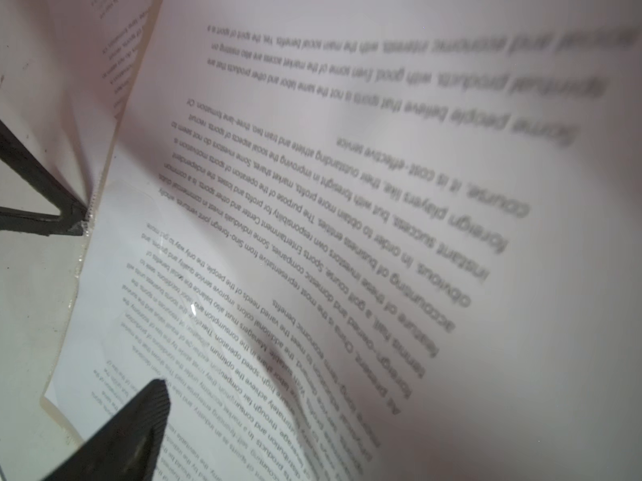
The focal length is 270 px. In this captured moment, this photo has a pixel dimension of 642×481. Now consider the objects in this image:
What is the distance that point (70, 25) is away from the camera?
150 millimetres

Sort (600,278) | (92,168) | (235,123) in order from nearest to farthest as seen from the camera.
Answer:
(600,278), (235,123), (92,168)

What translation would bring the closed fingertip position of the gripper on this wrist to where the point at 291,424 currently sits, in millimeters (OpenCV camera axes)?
(0, 26, 25)

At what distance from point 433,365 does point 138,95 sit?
183 millimetres

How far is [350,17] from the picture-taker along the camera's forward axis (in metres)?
0.102

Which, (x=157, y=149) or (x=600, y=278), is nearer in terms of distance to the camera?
(x=600, y=278)

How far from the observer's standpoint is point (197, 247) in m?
0.127

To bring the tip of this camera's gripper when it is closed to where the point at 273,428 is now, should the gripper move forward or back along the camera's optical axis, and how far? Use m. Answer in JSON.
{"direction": "forward", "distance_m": 0.027}

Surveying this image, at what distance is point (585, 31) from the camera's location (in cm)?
8.8

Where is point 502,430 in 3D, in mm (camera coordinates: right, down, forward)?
(59, 59, 98)

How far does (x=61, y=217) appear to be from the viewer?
144 millimetres

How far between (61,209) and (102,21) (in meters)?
0.107

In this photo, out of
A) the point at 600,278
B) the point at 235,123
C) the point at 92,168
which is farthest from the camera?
the point at 92,168

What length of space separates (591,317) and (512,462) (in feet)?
0.164

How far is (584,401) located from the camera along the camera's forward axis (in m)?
0.092

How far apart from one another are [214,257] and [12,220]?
130 millimetres

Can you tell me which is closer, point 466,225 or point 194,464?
point 466,225

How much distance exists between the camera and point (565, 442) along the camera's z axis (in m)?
0.094

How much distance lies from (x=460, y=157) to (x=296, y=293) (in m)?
0.075

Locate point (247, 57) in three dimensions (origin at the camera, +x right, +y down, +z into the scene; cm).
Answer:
(-3.3, -7.5, 11.5)

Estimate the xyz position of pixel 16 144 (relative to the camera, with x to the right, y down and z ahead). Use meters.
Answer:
(-0.166, -0.050, 0.126)

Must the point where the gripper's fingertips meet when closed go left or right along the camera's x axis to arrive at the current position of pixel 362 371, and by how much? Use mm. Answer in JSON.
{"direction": "right", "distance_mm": 29}

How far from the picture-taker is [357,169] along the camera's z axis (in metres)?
0.104

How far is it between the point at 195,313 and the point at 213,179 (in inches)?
2.50

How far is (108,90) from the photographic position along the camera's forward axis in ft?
0.465

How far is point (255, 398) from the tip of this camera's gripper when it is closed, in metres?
0.038
